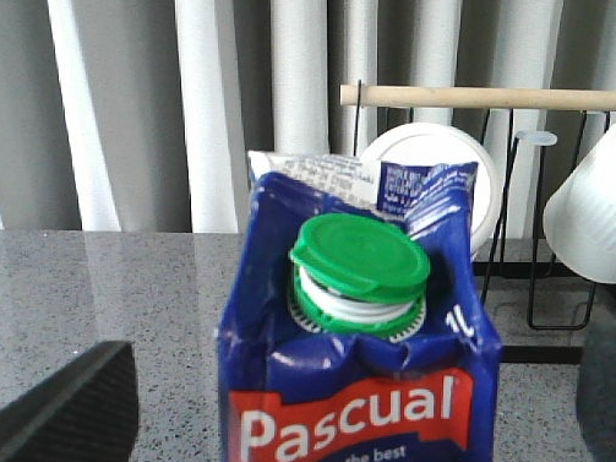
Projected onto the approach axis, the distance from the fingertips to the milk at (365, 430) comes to 0.007 metres.
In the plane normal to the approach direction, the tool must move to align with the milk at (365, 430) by 0.001 metres left and 0.015 metres down.
